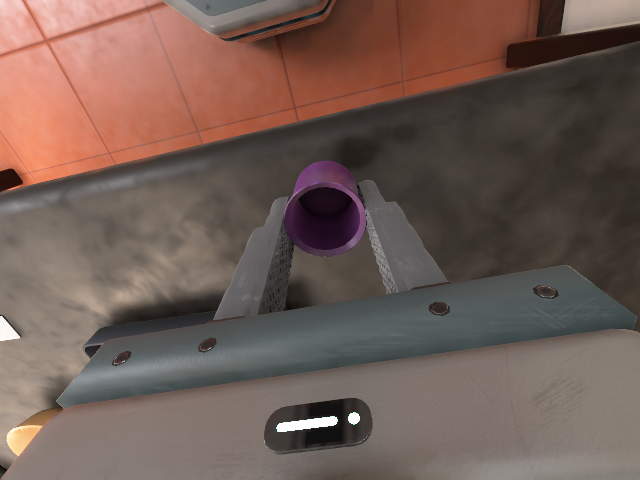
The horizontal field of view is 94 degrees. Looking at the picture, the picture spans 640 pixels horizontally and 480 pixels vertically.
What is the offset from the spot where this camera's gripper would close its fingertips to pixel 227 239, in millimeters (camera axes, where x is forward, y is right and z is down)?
(66, -89, 24)

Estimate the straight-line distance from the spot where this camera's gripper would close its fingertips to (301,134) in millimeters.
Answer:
64

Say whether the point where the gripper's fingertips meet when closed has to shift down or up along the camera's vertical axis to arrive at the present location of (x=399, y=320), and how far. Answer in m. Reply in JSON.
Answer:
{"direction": "down", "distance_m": 0.043}

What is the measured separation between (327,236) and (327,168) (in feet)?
0.144

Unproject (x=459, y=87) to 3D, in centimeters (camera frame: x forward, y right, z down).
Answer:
(21.7, 10.2, -11.2)

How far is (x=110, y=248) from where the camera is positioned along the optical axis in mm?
283

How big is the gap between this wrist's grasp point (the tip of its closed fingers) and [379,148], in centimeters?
6.4

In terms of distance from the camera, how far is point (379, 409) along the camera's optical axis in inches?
2.04

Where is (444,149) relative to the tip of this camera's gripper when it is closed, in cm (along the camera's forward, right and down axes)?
(1.7, 9.0, -4.4)

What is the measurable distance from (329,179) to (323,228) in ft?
0.154

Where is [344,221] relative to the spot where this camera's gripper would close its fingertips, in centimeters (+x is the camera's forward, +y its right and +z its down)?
(-0.2, 1.3, 1.2)

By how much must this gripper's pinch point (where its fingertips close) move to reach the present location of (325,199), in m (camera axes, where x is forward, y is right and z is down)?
(0.006, 0.000, -0.005)

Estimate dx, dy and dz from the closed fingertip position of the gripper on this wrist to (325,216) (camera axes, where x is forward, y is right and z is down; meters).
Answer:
(0.013, 0.000, 0.007)

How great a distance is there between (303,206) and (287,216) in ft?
0.160

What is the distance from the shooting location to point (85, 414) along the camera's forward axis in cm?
6.4

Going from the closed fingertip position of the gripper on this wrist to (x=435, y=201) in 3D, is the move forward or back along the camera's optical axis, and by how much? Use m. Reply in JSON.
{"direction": "forward", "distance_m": 0.038}

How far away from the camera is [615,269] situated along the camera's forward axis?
269mm

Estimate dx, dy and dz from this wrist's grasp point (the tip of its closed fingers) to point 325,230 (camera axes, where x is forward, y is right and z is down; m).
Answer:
(-0.003, 0.000, 0.018)

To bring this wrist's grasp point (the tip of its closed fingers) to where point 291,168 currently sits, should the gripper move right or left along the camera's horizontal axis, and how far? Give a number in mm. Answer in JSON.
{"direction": "left", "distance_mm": 27}

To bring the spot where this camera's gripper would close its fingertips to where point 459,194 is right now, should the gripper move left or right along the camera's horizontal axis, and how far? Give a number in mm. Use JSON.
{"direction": "right", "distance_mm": 109}
